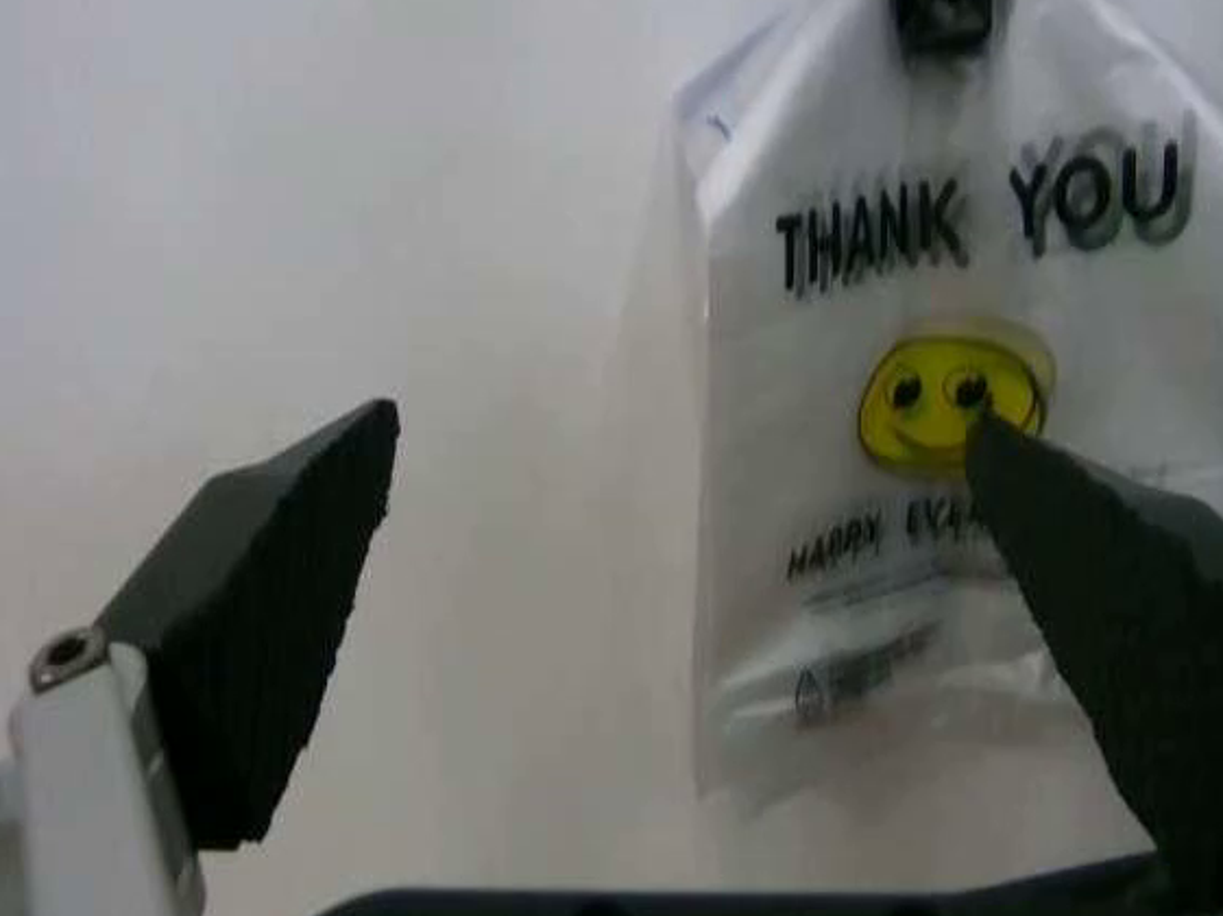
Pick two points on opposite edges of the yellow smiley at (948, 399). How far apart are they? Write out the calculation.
True size: about 10.6 cm
Opposite edges: (862, 399), (1047, 399)
Size in pixels = 1047 - 862 = 185 px
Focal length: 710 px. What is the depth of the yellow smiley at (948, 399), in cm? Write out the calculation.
Distance = focal length * true size / size in pixels = 710 * 10.6 / 185 = 40.7 cm
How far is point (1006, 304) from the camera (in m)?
0.409
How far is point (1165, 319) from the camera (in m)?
0.390
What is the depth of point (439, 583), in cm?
45.0
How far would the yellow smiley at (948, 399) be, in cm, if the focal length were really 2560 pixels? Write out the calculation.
Distance = focal length * true size / size in pixels = 2560 * 10.6 / 185 = 146.7 cm
